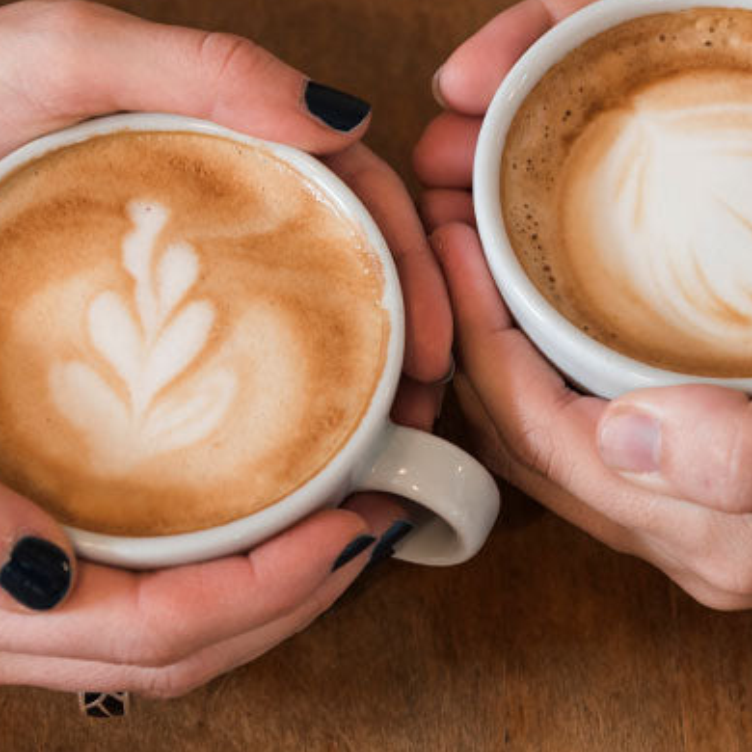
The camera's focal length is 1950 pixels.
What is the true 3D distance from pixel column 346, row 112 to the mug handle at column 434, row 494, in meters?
0.088

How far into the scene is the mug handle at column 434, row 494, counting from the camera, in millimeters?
384

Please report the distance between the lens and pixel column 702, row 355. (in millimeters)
407

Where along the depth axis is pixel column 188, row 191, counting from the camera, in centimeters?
41.5

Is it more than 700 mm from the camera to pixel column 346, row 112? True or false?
False

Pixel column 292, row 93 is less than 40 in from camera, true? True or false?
True

